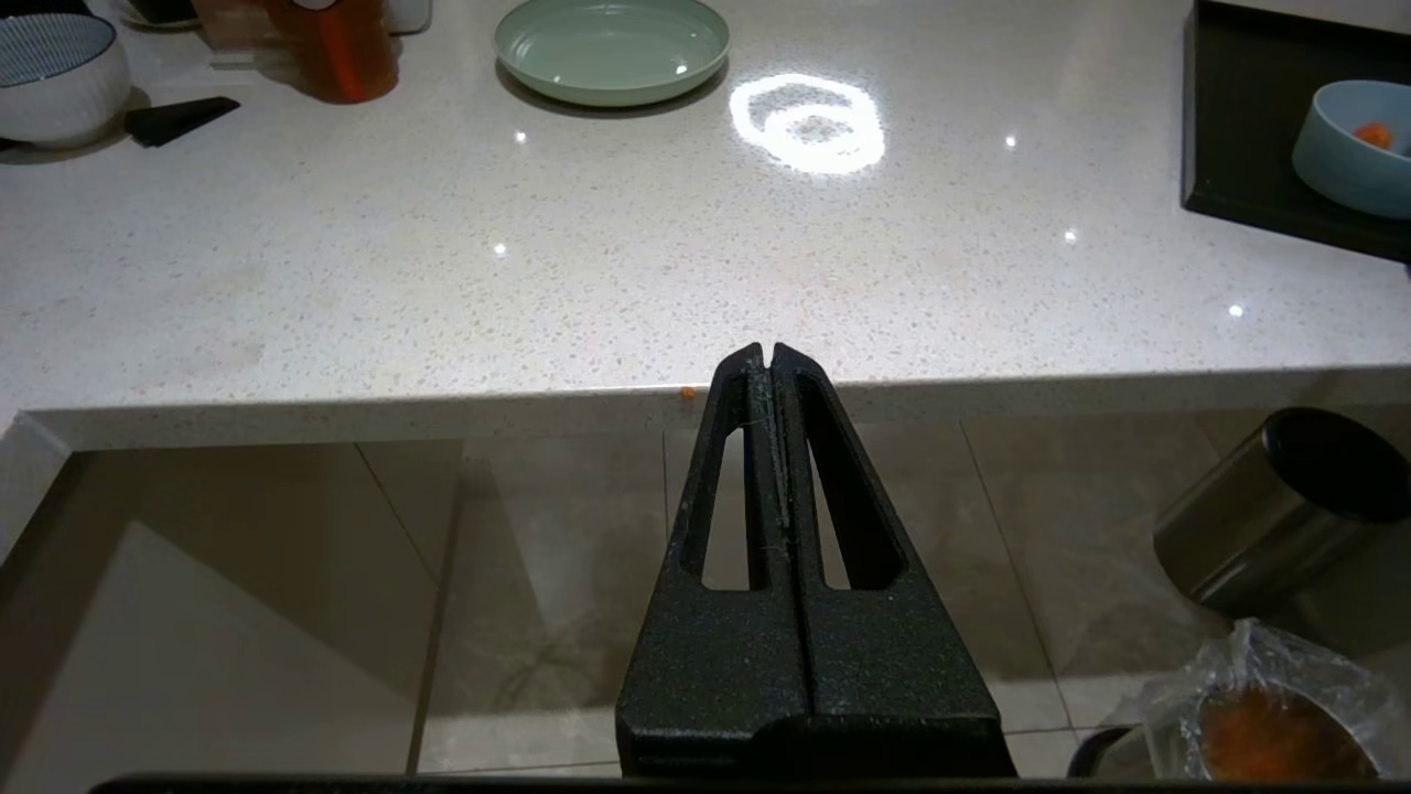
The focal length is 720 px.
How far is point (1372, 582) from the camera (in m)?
1.136
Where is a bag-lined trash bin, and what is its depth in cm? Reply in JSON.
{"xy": [1268, 728], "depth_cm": 85.5}
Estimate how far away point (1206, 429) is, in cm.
148.1
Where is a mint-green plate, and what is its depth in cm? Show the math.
Pixel: (614, 47)
Opposite edges: (495, 54), (728, 54)
Span in pixels = 728 − 495 = 233 px
True span ≈ 19.1 cm
Depth = focal length × true span / span in pixels = 720 × 19.1 / 233 = 59.0 cm
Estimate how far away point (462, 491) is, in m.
1.356
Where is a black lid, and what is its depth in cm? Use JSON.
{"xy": [1341, 463], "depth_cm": 107.4}
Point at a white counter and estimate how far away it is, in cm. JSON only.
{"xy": [551, 277], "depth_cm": 44.7}
